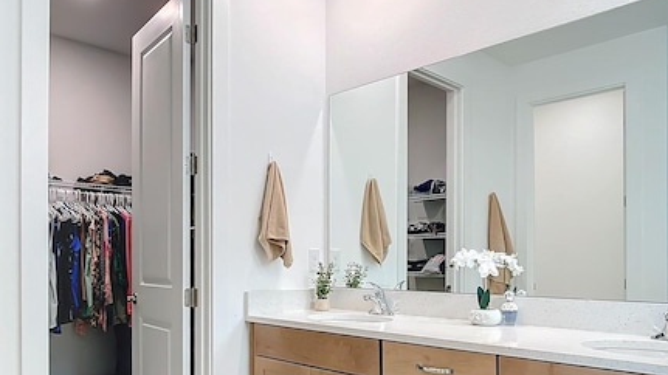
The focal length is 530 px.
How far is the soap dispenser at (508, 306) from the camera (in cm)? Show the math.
Edge pixels: (509, 288), (509, 325)
Actual span ≈ 15.3 cm
Span in pixels = 325 − 288 = 37 px
Distance = focal length × actual span / span in pixels = 530 × 15.3 / 37 = 219.2 cm
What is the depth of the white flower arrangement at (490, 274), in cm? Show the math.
Edge pixels: (453, 254), (489, 308)
Actual span ≈ 27.2 cm
Span in pixels = √((489 − 453)² + (308 − 254)²) = 65 px
Distance = focal length × actual span / span in pixels = 530 × 27.2 / 65 = 221.8 cm
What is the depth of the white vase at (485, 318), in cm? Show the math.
Edge pixels: (469, 317), (501, 317)
Actual span ≈ 12.9 cm
Span in pixels = 501 − 469 = 32 px
Distance = focal length × actual span / span in pixels = 530 × 12.9 / 32 = 213.7 cm
